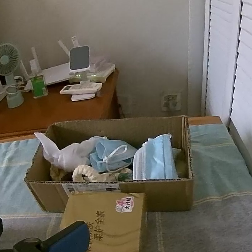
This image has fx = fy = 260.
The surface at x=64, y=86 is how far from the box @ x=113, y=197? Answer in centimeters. ~69.6 cm
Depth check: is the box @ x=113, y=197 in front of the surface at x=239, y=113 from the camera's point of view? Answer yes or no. yes
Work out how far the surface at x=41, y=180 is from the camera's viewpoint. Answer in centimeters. ~38.4 cm
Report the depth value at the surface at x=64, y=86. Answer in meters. ~0.932 m
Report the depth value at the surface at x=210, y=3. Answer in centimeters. ~80.9 cm
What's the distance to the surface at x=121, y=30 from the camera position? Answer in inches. ~38.0 in
